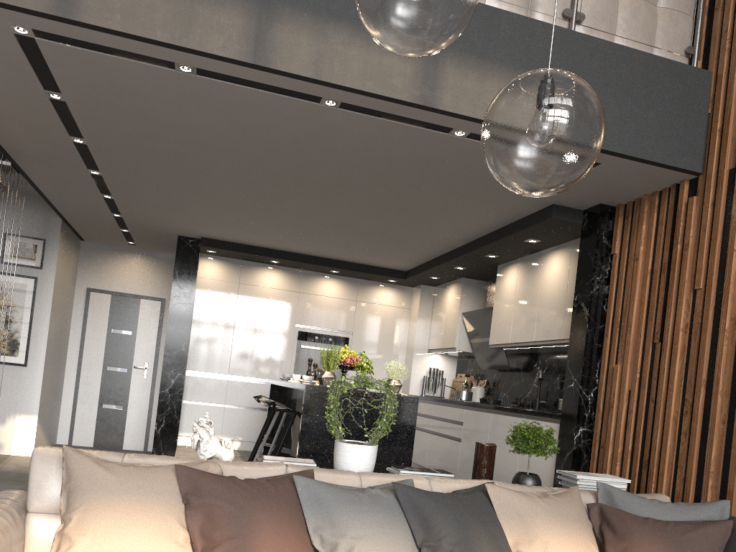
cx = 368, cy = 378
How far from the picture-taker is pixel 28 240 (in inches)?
271

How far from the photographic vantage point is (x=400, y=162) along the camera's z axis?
13.3ft

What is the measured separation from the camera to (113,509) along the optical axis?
7.06 feet

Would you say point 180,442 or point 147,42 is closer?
point 147,42

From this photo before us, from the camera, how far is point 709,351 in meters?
3.49

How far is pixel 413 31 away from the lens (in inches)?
44.9

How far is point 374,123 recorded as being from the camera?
3.51 m

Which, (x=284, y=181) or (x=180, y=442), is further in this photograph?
(x=180, y=442)

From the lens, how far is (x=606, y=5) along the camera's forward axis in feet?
11.7

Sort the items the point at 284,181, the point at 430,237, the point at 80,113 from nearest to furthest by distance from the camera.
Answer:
the point at 80,113 < the point at 284,181 < the point at 430,237

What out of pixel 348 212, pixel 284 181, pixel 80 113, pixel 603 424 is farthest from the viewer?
pixel 348 212

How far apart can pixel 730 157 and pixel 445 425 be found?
12.4 ft

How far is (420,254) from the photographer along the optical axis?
6653 millimetres

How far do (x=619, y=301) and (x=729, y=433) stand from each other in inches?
50.2

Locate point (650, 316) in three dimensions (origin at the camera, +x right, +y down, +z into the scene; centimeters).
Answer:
(178, -39, 397)

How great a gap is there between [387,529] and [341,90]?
7.11 feet

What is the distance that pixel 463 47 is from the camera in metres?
3.26

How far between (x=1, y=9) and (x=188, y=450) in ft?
16.5

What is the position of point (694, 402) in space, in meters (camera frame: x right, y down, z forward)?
(1.83, 0.14, 3.52)

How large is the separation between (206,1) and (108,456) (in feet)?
6.98

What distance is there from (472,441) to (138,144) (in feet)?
12.4

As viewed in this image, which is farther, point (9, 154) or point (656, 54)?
point (9, 154)

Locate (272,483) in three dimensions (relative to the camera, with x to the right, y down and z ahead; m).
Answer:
(-0.37, 0.40, 2.42)
